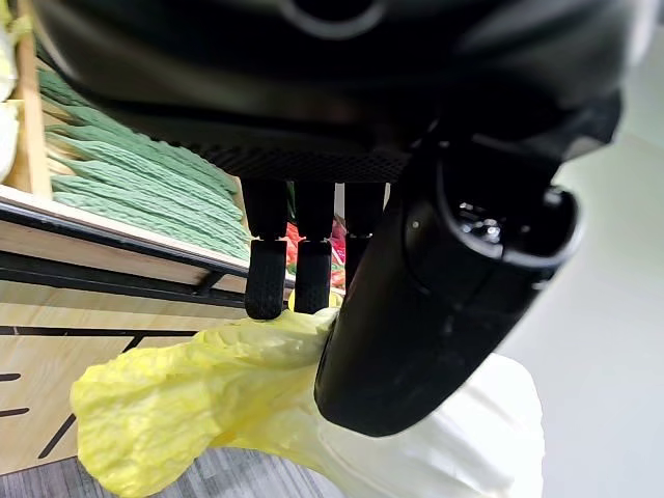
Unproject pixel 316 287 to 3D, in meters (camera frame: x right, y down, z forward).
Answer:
(-0.014, 0.013, 0.153)

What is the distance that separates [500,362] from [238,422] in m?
0.103

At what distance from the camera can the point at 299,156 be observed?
2.95 inches

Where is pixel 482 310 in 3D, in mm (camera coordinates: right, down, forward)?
(25, 9, 58)

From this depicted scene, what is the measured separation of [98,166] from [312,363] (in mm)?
470

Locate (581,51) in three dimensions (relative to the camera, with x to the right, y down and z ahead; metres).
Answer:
(0.032, -0.028, 0.042)

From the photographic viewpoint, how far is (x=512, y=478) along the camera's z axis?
0.108 meters

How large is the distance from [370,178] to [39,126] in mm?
468

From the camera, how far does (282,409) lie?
11.7 centimetres

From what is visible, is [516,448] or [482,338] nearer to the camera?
[482,338]

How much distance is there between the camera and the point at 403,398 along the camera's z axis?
0.077 m

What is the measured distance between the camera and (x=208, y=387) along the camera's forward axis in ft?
0.381

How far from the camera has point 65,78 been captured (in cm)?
5.0

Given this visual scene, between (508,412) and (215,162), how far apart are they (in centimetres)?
12.8

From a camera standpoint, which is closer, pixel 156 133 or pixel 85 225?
pixel 156 133

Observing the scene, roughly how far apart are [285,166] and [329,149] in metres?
0.020

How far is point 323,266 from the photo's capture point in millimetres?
156

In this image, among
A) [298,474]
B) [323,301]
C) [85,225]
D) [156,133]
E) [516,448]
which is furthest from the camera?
[298,474]

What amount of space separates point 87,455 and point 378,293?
12.0 cm

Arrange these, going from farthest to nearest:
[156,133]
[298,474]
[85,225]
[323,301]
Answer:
1. [298,474]
2. [85,225]
3. [323,301]
4. [156,133]

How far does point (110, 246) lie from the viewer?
1.116 feet

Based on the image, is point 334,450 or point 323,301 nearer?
point 334,450

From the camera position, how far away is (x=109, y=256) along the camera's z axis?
1.152 feet
